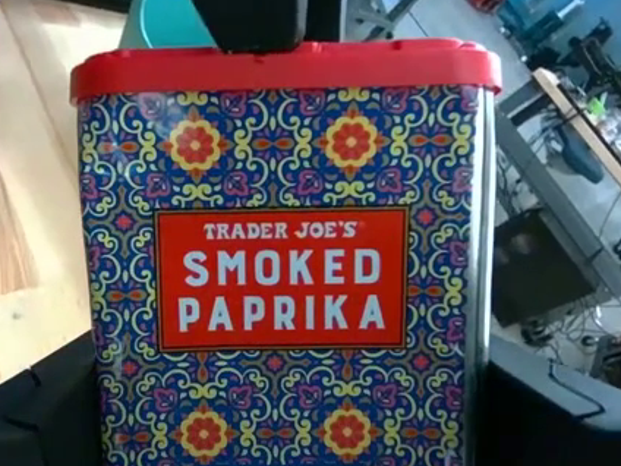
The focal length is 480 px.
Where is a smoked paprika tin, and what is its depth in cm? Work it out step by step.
Position in the image: (286, 180)
Edge pixels: (89, 280), (488, 277)
Span in pixels = √((488 - 89)² + (280 - 277)²) = 399 px
True span ≈ 6.0 cm
Distance from the camera = focal length × true span / span in pixels = 480 × 6.0 / 399 = 7.2 cm
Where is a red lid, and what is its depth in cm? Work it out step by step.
Position in the image: (432, 60)
Edge pixels: (71, 74), (499, 64)
Span in pixels = √((499 - 71)² + (74 - 64)²) = 428 px
True span ≈ 6.3 cm
Distance from the camera = focal length × true span / span in pixels = 480 × 6.3 / 428 = 7.1 cm
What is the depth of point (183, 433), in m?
0.074
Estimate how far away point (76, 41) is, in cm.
43.8
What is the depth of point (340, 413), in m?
0.073
